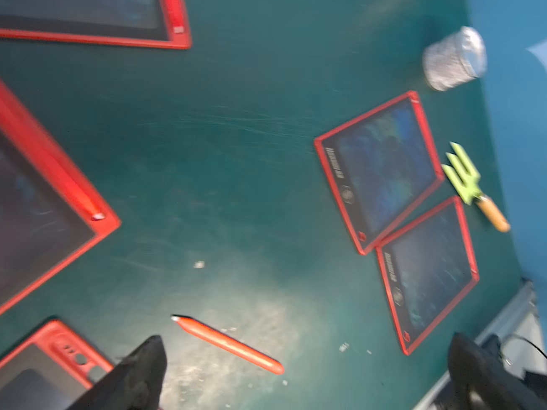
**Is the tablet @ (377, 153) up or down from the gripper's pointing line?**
down

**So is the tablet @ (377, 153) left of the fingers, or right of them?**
right

